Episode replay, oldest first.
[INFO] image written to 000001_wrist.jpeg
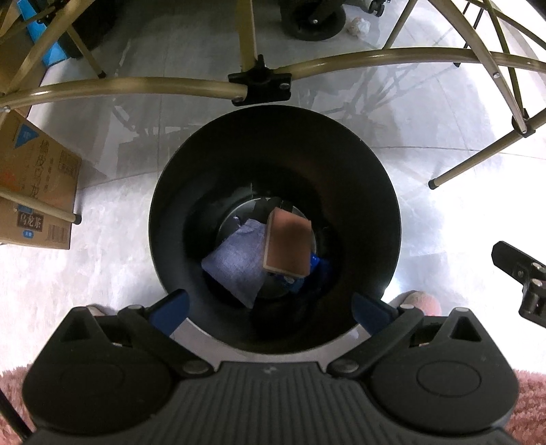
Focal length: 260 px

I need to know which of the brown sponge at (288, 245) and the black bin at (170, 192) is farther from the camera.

The brown sponge

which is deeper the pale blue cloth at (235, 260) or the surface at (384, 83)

The surface at (384, 83)

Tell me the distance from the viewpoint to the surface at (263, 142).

26.6 centimeters

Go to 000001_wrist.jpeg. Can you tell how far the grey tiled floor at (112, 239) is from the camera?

45.6 centimeters

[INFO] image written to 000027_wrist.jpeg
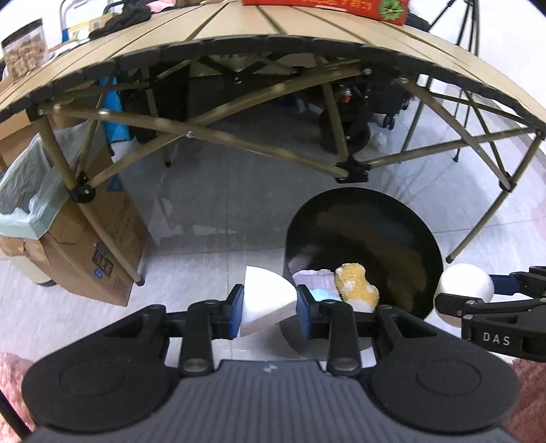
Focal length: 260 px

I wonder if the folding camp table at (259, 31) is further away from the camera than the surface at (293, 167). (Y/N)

N

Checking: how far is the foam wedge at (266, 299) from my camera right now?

14.0 centimeters

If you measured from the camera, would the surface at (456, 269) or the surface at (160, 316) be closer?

The surface at (160, 316)

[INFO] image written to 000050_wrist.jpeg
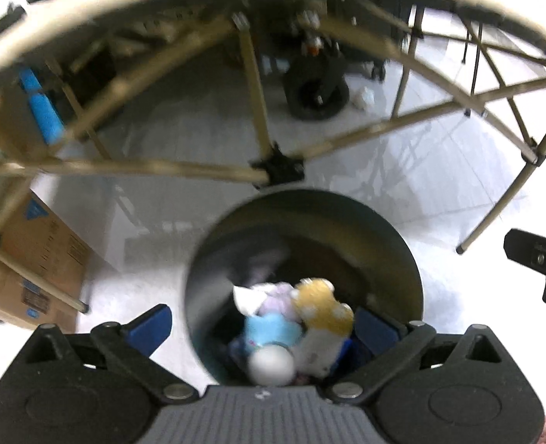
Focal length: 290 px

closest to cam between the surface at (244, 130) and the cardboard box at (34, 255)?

The cardboard box at (34, 255)

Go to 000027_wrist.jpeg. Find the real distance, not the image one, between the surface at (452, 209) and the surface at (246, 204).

69.8 centimeters

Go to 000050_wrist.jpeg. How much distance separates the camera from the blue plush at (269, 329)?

37.8 centimeters

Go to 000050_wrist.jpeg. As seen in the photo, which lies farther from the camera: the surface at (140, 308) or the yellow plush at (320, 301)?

The surface at (140, 308)

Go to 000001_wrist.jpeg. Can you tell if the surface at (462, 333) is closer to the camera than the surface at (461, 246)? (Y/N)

Y

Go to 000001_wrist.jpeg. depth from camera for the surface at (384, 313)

9.8 centimeters

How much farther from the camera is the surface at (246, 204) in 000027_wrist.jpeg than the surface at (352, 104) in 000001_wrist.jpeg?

16.4 centimeters

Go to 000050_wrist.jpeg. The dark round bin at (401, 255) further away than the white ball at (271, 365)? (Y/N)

N

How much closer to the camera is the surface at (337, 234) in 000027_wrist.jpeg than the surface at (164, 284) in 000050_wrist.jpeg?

9.4 centimeters

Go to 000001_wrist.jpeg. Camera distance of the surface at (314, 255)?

45.1 centimeters

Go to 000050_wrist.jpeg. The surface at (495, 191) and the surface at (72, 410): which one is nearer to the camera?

The surface at (72, 410)

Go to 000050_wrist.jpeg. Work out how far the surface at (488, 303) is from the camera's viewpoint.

47.9 centimeters

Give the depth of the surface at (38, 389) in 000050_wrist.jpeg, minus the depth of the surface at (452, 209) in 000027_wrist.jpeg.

-67.9 centimeters

